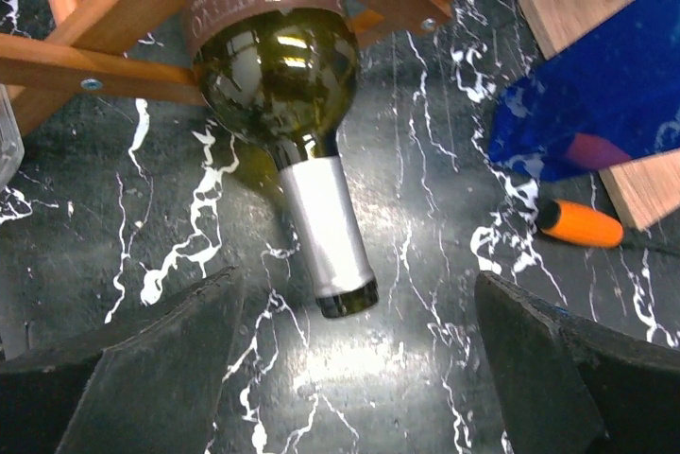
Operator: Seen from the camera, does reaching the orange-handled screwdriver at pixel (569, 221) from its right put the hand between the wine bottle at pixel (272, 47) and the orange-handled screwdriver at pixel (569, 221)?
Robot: no
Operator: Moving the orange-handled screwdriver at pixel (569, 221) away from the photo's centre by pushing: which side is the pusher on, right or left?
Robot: left
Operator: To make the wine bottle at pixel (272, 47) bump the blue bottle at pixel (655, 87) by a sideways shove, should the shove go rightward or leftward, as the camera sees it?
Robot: rightward
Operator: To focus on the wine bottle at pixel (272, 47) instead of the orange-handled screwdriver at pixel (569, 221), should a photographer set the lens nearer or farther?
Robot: nearer
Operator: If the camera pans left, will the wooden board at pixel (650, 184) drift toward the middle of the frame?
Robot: no
